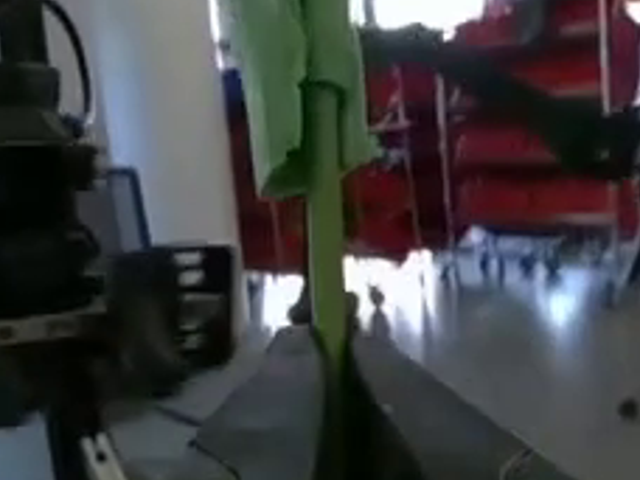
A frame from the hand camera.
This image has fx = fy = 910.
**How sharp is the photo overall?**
The photo is blurry, with soft edges and little fine detail.

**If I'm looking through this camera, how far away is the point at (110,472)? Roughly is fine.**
roughly 71 cm

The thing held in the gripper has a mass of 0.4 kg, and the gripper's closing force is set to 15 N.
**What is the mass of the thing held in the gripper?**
The thing held in the gripper has a mass of 0.4 kg.

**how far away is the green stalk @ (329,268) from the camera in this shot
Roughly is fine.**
roughly 11 cm

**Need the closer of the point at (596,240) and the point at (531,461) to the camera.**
the point at (531,461)

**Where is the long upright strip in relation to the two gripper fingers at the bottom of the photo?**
It is between the two gripper fingers.

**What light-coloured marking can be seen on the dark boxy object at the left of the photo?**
A column of pale patches

